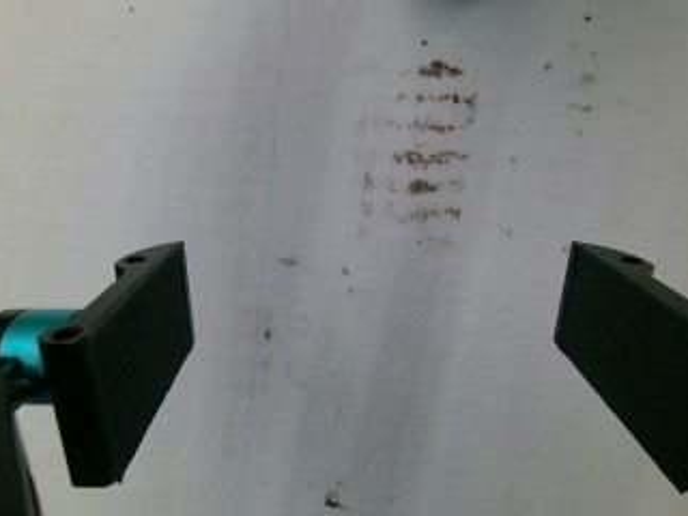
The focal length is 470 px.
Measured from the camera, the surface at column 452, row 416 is 18.7 centimeters away.
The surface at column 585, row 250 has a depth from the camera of 9.7 centimeters.
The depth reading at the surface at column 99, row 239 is 19.8 centimeters.
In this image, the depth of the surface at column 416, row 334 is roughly 18.6 centimeters.
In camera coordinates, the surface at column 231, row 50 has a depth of 18.7 centimeters.
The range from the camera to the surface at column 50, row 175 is 19.8 centimeters.
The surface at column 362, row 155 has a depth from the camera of 18.4 centimeters.
